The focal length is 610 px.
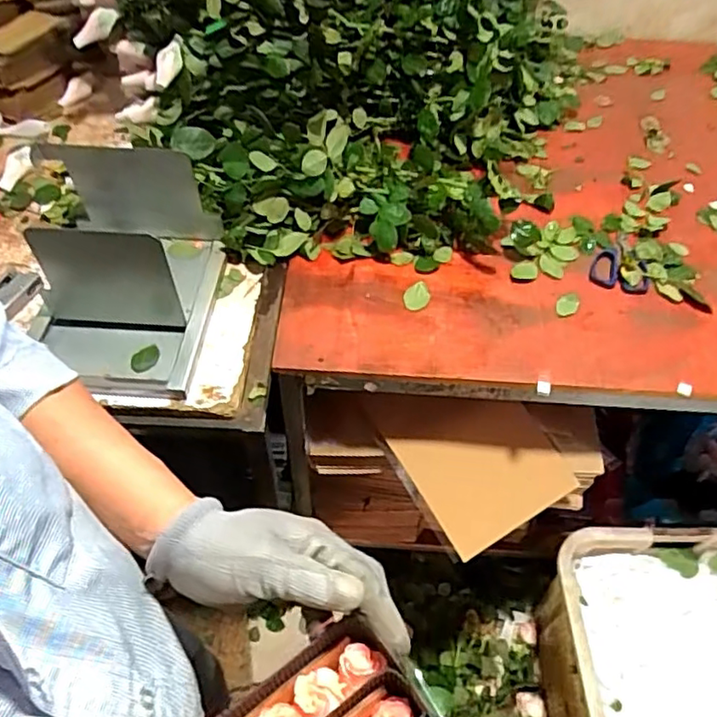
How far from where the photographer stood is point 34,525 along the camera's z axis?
29.3cm

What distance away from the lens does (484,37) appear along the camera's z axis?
2.922 ft

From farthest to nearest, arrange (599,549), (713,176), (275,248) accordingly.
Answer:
(599,549), (713,176), (275,248)

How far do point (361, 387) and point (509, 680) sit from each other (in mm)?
846

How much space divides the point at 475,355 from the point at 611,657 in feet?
2.176

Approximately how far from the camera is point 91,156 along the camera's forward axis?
2.523 feet

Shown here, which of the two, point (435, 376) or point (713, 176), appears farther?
point (713, 176)

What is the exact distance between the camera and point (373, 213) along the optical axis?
2.811 feet

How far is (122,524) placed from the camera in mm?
386

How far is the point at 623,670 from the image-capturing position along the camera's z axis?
3.475ft

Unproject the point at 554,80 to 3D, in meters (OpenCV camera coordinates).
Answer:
(0.347, -0.494, 1.087)

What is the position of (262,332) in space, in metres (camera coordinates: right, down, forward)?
(-0.126, -0.035, 0.798)

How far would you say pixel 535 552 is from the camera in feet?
4.122

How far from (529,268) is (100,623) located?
700mm

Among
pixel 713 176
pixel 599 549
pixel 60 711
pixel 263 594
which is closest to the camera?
pixel 60 711

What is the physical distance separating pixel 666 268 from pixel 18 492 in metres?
0.865

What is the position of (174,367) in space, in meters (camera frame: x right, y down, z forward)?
(-0.227, 0.010, 0.747)

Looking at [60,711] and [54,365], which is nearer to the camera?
[60,711]

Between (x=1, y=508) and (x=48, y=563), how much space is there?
4.9cm

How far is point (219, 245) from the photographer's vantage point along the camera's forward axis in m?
0.828

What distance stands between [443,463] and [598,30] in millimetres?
1078

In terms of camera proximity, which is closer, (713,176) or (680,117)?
(713,176)

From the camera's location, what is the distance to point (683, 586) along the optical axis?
3.705 ft
